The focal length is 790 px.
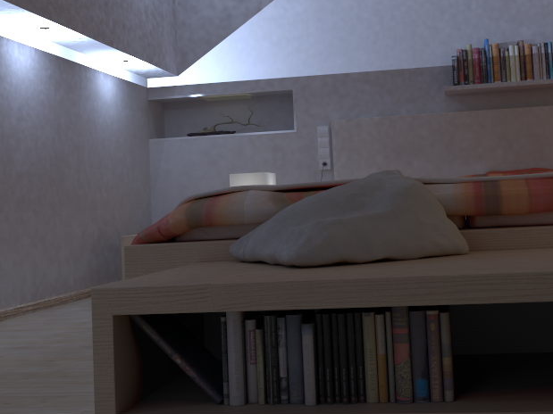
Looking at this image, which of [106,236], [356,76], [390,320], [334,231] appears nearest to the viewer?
[390,320]

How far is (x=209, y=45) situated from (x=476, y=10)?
180 centimetres

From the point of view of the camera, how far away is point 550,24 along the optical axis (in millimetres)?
4872

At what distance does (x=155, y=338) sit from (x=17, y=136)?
2.52 meters

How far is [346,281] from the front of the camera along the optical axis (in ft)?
4.89

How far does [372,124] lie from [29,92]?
6.90 feet

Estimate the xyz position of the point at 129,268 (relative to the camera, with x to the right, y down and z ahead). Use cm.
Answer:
(-41, 17, 228)

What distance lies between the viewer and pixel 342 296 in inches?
58.8

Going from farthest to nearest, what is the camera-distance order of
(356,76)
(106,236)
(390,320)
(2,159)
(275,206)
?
(356,76)
(106,236)
(2,159)
(275,206)
(390,320)

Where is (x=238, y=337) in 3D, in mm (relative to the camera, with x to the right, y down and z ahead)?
(-75, 260, 1614)

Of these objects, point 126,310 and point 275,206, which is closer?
point 126,310

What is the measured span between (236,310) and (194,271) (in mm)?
373

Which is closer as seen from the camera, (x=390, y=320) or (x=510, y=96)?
(x=390, y=320)

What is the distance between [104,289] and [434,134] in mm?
3655

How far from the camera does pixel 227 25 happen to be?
17.6 feet

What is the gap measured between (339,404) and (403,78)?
12.4ft

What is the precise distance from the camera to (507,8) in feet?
16.2

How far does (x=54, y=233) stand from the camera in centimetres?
421

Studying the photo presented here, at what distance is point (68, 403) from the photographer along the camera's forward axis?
1988 millimetres

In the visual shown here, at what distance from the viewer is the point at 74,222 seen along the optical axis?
14.5 feet

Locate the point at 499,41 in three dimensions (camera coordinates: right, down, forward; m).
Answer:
(1.43, -1.06, 4.95)

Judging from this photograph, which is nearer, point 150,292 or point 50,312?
point 150,292

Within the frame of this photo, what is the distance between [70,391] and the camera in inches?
83.8
